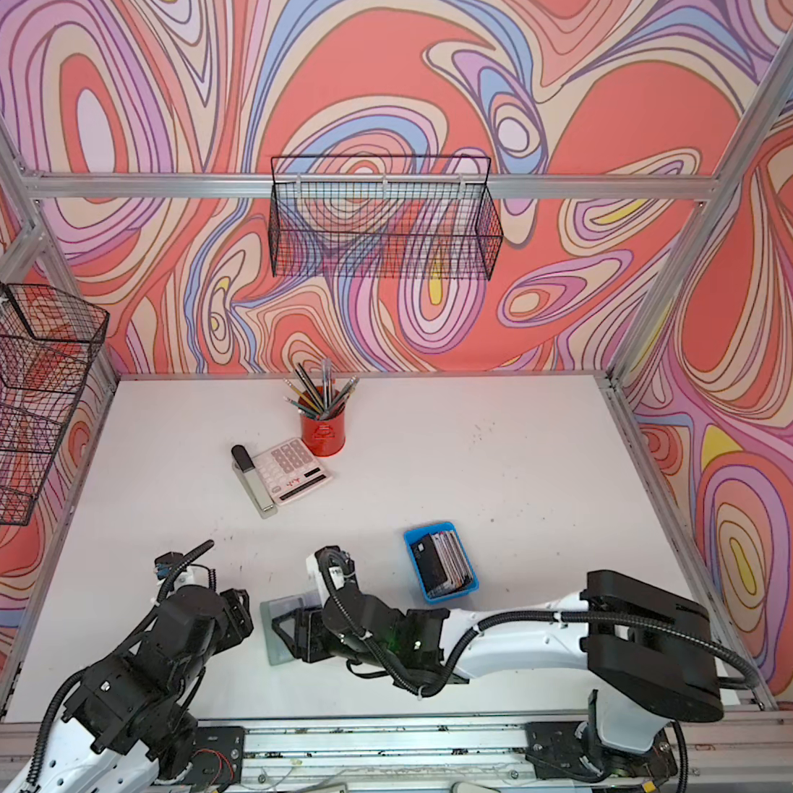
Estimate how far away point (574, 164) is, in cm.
93.5
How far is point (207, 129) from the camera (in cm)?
88.3
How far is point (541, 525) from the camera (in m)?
0.999
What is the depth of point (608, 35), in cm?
79.2
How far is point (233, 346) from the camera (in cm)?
122.4
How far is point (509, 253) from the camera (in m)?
1.054
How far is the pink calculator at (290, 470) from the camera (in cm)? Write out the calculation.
Physical size ~ 11.7 cm
Opposite edges: (263, 484), (316, 457)
Size in the image = sqrt((316 - 263)**2 + (484 - 457)**2) = 59 px
Focal length ~ 530 px
Distance = focal length * physical size / size in the image = 530 * 11.7 / 59 = 105.1 cm
